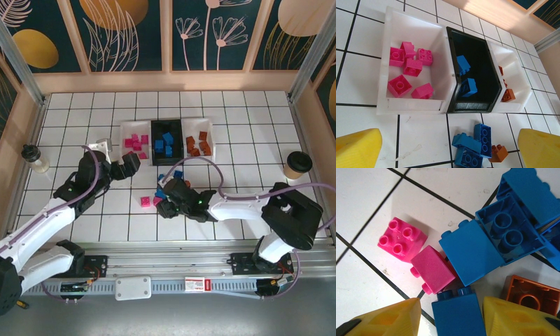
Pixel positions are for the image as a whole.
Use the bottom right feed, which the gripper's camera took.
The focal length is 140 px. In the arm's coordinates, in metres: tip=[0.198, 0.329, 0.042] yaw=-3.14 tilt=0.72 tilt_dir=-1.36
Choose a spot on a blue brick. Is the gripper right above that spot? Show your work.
Blue brick: at (456, 315)
Where the gripper would land: (451, 304)
Error right in the picture ≈ 0.004 m
Error up in the picture ≈ -0.007 m
Picture right, in the arm's axes = (cos(yaw), sin(yaw)) = (cos(-3.14), sin(-3.14)) = (-1.000, -0.002)
Picture up, in the arm's axes = (-sin(yaw), cos(yaw)) = (0.002, -1.000)
Move = error right × picture right + error up × picture up = 0.004 × (-1.000, -0.002) + (-0.007) × (0.002, -1.000) = (-0.004, 0.007) m
Target = tip + move = (0.198, 0.329) + (-0.004, 0.007) = (0.194, 0.336) m
Distance to move = √((-0.004)² + 0.007²) = 0.008 m
Lined up (within 0.02 m)? 0.008 < 0.02, so yes
